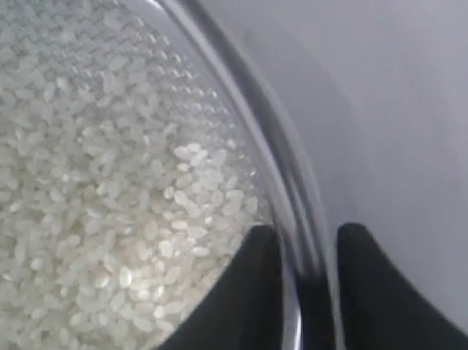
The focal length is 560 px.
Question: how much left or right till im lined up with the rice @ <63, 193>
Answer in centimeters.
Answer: Roughly 5.9 cm to the left for the rice @ <63, 193>.

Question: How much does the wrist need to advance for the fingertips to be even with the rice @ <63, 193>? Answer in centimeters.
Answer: 2.8 cm in the pointing direction.

